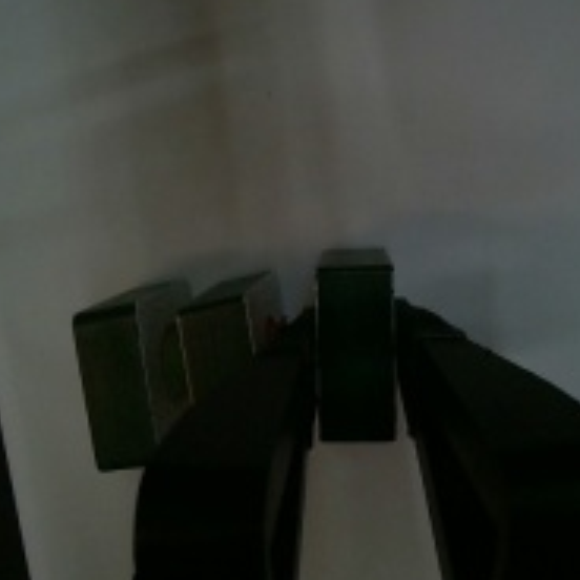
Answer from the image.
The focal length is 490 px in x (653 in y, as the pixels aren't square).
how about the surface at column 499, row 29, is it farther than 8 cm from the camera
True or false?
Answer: true
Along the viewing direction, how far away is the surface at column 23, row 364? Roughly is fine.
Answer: about 20 cm
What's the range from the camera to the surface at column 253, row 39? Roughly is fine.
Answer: about 17 cm
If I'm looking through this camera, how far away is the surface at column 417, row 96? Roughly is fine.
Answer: about 16 cm
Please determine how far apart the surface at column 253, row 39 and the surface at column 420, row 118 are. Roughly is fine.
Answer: about 6 cm
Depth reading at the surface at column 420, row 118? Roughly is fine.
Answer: about 16 cm
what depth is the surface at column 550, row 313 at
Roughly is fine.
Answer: about 16 cm
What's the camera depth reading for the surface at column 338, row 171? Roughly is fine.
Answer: about 17 cm
